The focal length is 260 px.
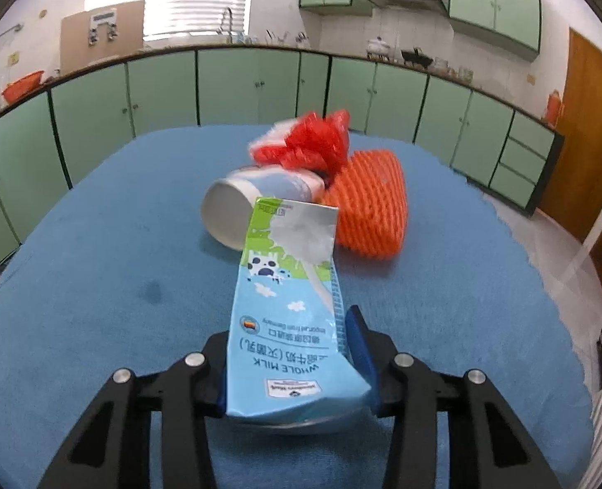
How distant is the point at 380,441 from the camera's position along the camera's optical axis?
86 millimetres

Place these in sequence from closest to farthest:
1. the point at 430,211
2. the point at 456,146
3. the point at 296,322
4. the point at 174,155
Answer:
the point at 296,322 → the point at 430,211 → the point at 174,155 → the point at 456,146

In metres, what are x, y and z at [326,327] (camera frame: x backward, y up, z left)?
(-0.103, -0.035, -0.011)

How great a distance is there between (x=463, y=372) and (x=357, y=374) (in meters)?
0.086

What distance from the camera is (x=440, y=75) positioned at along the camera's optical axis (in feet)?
4.737

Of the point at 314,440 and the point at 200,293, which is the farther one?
the point at 200,293

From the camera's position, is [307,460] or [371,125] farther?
[371,125]

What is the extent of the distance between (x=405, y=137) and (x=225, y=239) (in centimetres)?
219.8

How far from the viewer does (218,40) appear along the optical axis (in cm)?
143.3

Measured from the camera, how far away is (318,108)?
7.293 feet

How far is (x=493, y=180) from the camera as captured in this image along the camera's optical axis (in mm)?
1555

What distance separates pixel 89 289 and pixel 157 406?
5.21 inches

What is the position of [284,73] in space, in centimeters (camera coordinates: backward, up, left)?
(-166.7, 134.5, 12.8)

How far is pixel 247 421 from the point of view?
6.3 centimetres

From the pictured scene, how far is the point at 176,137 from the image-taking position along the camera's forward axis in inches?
15.03

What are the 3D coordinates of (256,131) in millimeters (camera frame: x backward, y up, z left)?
(-405, 196, 76)

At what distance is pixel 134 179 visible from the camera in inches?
10.29

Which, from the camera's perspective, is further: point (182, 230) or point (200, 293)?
point (182, 230)

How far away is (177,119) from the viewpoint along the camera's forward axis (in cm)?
126.7

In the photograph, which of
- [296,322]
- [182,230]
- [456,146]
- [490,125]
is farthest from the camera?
[456,146]

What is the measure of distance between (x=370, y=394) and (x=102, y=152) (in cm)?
152.9

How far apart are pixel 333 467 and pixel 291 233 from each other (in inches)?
4.58

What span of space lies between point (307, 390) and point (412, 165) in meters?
0.347
